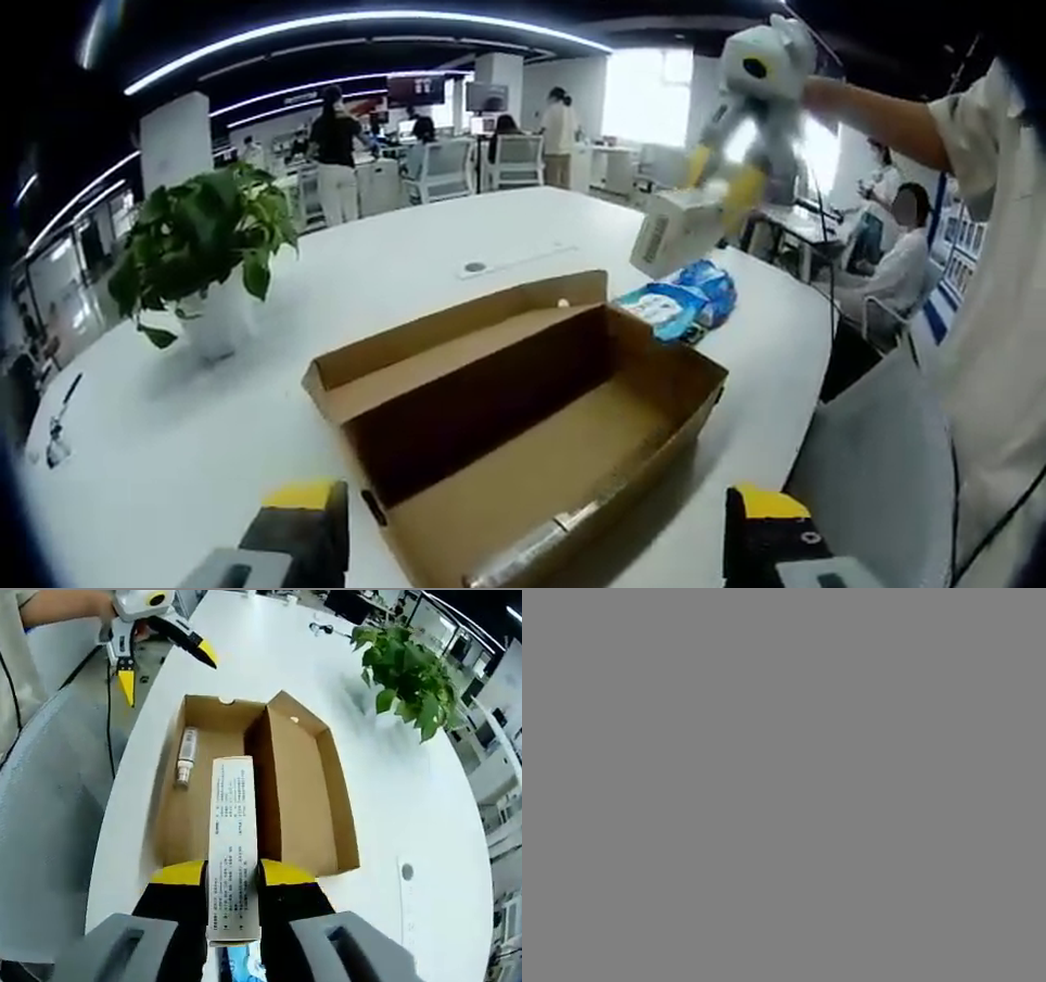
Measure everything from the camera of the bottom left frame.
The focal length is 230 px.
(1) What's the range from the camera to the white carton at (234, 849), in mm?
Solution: 117 mm.
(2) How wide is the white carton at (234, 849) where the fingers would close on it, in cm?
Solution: 2.6 cm.
